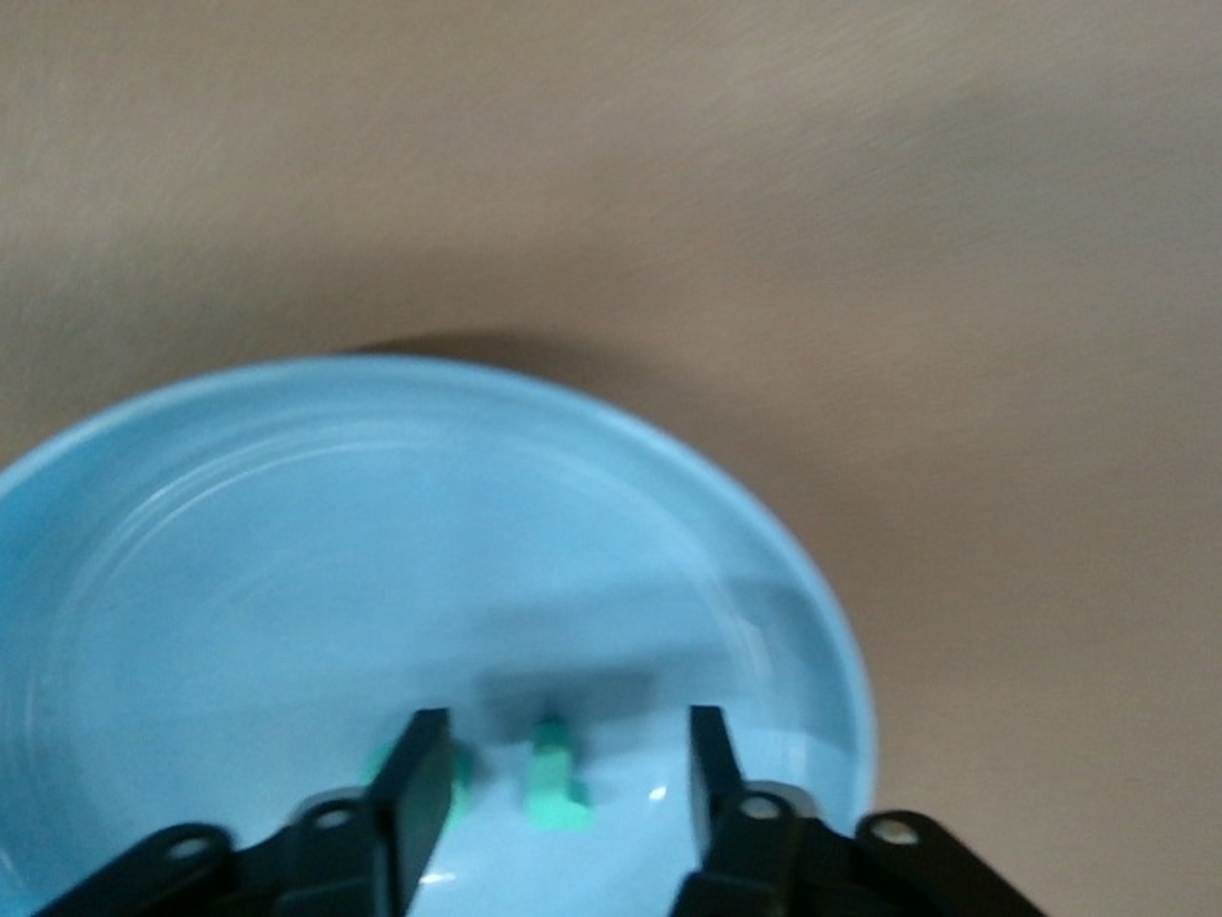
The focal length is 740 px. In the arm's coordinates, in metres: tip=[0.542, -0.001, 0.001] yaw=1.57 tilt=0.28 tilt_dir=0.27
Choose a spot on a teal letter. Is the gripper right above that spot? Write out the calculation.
Teal letter: pixel (558, 784)
Where the gripper would land: (569, 727)
Offset right in the picture ≈ -0.003 m
Offset up in the picture ≈ -0.011 m
Picture right, in the arm's axes = (cos(yaw), sin(yaw)) = (cos(1.57), sin(1.57)) = (0.001, 1.000)
Picture up, in the arm's axes = (-sin(yaw), cos(yaw)) = (-1.000, 0.001)
Move = offset right × picture right + offset up × picture up = -0.003 × (0.001, 1.000) + (-0.011) × (-1.000, 0.001) = (0.011, -0.003) m
Target = tip + move = (0.542, -0.001) + (0.011, -0.003) = (0.553, -0.004) m
Distance to move = √(0.011² + (-0.003)²) = 0.011 m
Lined up (within 0.02 m)? 0.011 < 0.02, so yes
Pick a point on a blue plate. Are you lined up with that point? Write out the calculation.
Blue plate: pixel (230, 574)
Where the gripper would land: (569, 727)
Offset right in the picture ≈ -0.068 m
Offset up in the picture ≈ 0.043 m
Picture right, in the arm's axes = (cos(yaw), sin(yaw)) = (cos(1.57), sin(1.57)) = (0.001, 1.000)
Picture up, in the arm's axes = (-sin(yaw), cos(yaw)) = (-1.000, 0.001)
Move = offset right × picture right + offset up × picture up = -0.068 × (0.001, 1.000) + 0.043 × (-1.000, 0.001) = (-0.043, -0.068) m
Target = tip + move = (0.542, -0.001) + (-0.043, -0.068) = (0.499, -0.069) m
Distance to move = √((-0.043)² + (-0.068)²) = 0.080 m
Lined up (within 0.02 m)? 0.080 ≥ 0.02, so no
